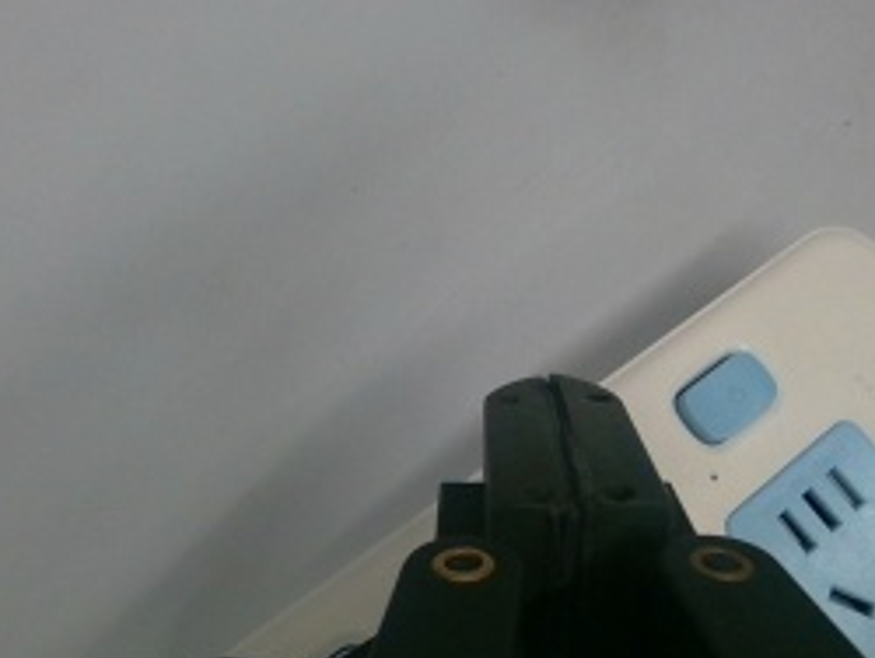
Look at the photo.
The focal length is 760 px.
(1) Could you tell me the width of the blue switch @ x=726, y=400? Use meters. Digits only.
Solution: 0.012
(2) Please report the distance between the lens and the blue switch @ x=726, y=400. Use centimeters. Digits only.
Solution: 13.5
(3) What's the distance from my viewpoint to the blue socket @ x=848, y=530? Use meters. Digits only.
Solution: 0.130
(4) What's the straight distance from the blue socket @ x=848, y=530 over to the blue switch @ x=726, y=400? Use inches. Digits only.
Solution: 1.2
